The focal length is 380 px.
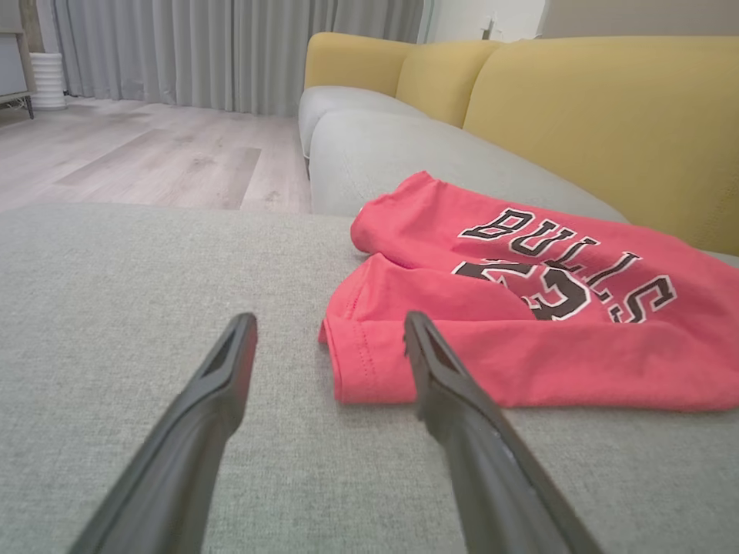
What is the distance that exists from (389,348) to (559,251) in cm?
18.6

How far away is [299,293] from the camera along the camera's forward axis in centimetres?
26.4

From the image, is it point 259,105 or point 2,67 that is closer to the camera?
point 2,67

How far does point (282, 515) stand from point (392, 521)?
0.04m

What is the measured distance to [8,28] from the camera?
71.39 inches

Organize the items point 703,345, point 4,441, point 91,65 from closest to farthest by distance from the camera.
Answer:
point 4,441, point 703,345, point 91,65

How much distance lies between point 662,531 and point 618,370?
3.39 inches

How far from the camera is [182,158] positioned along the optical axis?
1.82 m

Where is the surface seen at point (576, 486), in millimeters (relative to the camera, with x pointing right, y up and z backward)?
(95, -97, -176)

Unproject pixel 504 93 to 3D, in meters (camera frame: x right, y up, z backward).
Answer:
(0.456, 0.623, -1.352)

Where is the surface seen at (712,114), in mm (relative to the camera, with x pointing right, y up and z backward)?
(585, 278, -688)

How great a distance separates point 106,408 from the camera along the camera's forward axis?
0.531 feet

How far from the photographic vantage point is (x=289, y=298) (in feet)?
0.84

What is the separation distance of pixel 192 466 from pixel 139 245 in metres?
0.29

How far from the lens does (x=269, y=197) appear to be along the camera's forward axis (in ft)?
4.97

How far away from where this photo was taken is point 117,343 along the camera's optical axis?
197 mm

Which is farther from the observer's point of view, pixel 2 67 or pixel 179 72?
pixel 179 72

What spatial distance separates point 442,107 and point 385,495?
189.7 centimetres

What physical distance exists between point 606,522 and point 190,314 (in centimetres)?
23.9

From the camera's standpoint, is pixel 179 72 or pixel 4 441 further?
pixel 179 72

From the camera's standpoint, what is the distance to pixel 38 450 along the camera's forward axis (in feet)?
0.46

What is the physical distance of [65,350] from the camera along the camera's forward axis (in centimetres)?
18.6

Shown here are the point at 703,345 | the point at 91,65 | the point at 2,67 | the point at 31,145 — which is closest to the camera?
the point at 703,345
